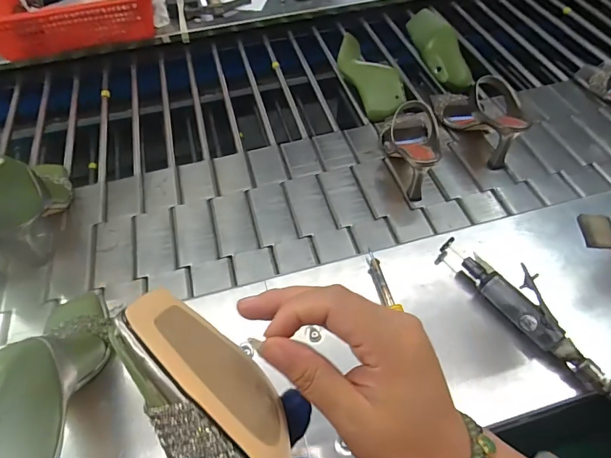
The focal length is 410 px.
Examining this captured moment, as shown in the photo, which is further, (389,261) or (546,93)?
(546,93)

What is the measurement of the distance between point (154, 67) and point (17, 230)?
22.65 inches

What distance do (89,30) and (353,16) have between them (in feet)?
2.155

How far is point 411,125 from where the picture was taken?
0.743 meters

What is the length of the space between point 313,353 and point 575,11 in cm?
141.1

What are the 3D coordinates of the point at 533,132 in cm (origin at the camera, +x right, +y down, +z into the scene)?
(44.3, -18.8, 79.8)

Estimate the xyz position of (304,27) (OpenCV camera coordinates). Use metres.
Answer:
(-0.003, -0.534, 1.087)

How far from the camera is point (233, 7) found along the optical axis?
1.053 m

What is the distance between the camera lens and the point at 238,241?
0.652m

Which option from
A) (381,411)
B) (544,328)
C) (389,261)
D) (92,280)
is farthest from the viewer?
(92,280)

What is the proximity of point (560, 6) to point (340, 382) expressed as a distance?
1.425m

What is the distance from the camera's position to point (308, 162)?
76.4 centimetres

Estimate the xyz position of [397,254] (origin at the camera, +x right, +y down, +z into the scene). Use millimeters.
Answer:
(127, 36, 567)

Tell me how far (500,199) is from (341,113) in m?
0.750

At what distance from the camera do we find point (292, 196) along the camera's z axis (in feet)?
2.335

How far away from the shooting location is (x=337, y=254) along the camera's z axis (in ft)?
2.072

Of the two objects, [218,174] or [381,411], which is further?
[218,174]

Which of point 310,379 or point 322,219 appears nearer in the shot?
point 310,379

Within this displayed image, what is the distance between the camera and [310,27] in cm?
108.8

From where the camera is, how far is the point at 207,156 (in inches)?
30.77

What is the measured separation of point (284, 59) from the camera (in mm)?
995

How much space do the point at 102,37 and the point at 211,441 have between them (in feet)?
3.426

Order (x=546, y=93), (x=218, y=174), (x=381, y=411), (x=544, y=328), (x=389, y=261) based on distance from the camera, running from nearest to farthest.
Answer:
(x=381, y=411)
(x=544, y=328)
(x=389, y=261)
(x=218, y=174)
(x=546, y=93)
